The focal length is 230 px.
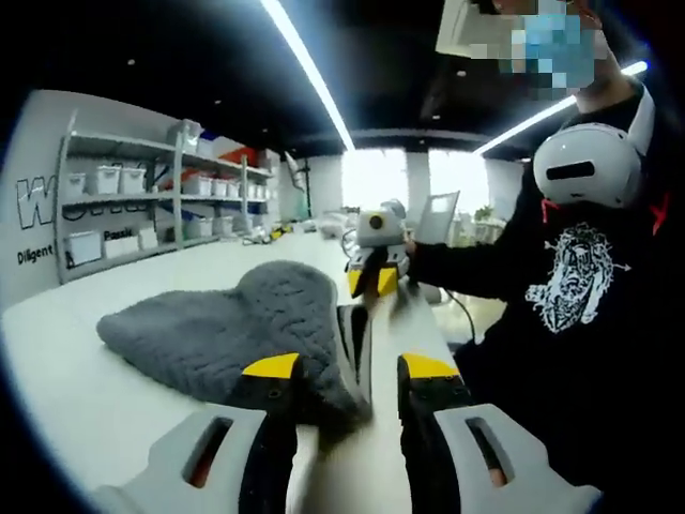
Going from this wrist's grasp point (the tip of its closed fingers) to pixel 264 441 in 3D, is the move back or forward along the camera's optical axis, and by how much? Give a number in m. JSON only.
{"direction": "back", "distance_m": 0.072}

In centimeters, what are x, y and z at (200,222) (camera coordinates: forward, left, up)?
(264.9, 201.3, 46.7)

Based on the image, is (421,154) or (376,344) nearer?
(376,344)

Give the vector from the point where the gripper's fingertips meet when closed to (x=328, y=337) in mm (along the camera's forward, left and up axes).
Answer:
(50, 12, -15)

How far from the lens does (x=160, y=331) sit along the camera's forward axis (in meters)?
0.171

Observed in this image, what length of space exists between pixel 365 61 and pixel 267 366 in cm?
331.1

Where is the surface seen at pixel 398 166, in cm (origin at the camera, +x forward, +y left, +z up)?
(594.7, -147.7, 252.6)

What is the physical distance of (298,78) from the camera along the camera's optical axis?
7.881 ft

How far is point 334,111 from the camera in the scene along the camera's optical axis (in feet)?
10.370

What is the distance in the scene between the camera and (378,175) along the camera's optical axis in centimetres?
604.1

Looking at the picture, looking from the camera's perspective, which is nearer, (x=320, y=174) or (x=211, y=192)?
(x=211, y=192)

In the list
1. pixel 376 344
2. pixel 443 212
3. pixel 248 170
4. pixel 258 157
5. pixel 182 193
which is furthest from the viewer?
pixel 258 157

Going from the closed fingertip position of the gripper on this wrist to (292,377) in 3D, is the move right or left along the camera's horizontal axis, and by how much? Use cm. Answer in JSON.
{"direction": "left", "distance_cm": 2.1}

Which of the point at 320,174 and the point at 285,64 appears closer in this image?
the point at 285,64

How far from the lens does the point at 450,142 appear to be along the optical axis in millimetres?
5036

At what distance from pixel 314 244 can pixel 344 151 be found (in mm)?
5772

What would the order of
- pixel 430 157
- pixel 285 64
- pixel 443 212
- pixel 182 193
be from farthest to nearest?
pixel 430 157, pixel 182 193, pixel 285 64, pixel 443 212

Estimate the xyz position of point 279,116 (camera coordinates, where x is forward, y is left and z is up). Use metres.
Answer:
(3.472, 1.221, 2.567)

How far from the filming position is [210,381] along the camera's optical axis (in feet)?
0.424

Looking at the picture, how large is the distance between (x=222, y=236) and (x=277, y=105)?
2.333 metres

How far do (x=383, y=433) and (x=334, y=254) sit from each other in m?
0.664

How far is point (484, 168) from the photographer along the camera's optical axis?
17.999 feet

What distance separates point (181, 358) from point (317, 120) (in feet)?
15.363

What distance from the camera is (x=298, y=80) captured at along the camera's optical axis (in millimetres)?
2450

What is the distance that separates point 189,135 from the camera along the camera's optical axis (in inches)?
81.54

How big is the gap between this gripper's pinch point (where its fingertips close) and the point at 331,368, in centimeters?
3.6

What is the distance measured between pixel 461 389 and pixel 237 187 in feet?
12.908
